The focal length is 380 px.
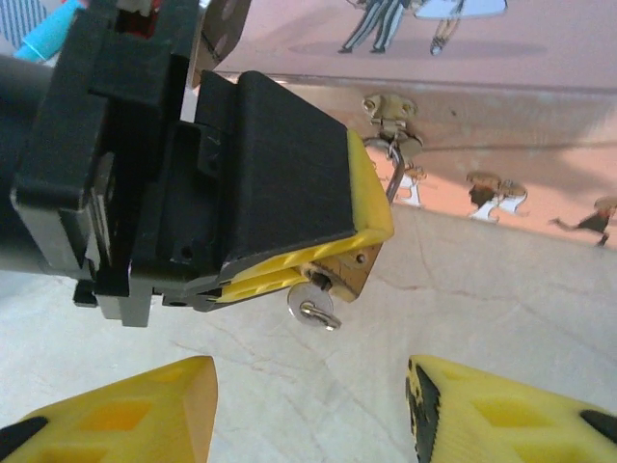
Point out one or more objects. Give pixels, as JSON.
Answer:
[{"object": "key", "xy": [313, 304]}]

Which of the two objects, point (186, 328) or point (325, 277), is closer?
point (325, 277)

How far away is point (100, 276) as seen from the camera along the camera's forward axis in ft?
0.31

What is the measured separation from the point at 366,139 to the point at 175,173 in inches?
4.04

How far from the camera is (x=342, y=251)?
4.96 inches

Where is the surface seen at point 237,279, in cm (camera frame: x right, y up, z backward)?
(-1.8, -1.3, -10.3)

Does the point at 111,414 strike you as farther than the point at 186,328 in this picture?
No

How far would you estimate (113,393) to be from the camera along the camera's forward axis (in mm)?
73

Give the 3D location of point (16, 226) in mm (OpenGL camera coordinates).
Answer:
(-62, 1, -81)

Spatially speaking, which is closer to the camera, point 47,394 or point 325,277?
point 325,277

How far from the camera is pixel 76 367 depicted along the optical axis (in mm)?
230

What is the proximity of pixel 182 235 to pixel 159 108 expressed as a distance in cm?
3.0

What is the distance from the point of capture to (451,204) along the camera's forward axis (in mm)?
193

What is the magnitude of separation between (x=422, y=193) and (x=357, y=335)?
79mm

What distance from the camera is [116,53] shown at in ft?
0.23

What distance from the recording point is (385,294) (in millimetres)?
191

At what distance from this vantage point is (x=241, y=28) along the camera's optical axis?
0.555 feet

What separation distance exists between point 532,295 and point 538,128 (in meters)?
0.08
